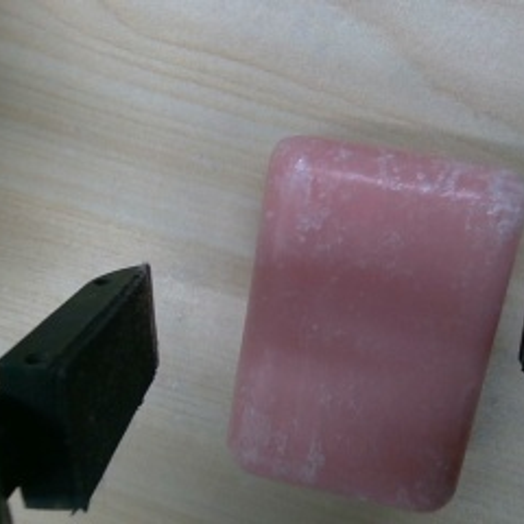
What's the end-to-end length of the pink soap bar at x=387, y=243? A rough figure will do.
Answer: 73 mm.
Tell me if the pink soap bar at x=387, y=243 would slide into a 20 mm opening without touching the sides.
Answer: No.
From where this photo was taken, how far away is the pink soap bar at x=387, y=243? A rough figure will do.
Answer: 92 mm.
